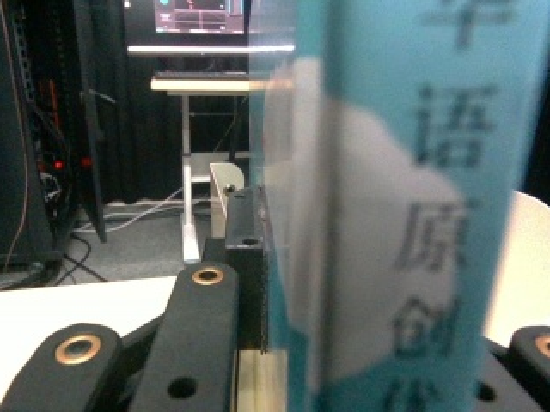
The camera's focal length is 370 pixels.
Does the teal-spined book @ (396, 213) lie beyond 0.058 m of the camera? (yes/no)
no
